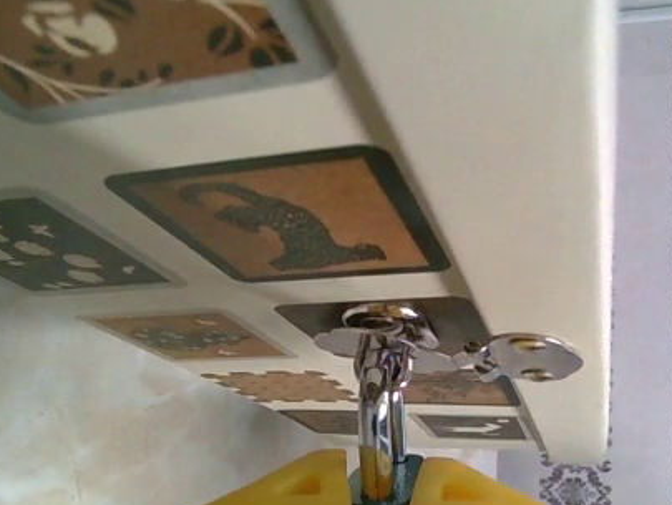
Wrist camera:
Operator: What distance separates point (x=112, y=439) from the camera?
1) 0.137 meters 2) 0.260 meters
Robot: 1) 0.137 meters
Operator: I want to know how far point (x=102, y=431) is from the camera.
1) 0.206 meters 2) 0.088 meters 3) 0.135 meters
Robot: 3) 0.135 meters
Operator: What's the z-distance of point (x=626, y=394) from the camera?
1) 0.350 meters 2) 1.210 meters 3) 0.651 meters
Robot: 3) 0.651 meters
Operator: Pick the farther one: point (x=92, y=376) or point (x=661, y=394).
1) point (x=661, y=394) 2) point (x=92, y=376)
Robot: 1) point (x=661, y=394)
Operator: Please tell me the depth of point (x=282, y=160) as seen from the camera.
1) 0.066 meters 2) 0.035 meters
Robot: 1) 0.066 meters
